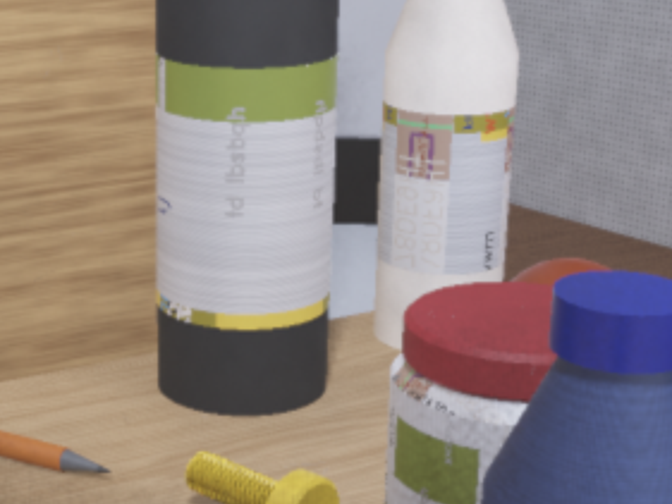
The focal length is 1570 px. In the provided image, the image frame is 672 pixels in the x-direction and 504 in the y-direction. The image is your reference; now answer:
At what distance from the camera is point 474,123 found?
71.6cm

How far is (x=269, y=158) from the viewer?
638mm

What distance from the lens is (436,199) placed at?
2.381 feet

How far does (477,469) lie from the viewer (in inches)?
18.13

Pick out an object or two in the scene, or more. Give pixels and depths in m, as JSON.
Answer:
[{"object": "pen", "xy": [1, 443], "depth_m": 0.615}]

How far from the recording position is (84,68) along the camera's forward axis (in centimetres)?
101.5

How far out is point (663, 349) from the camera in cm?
33.9
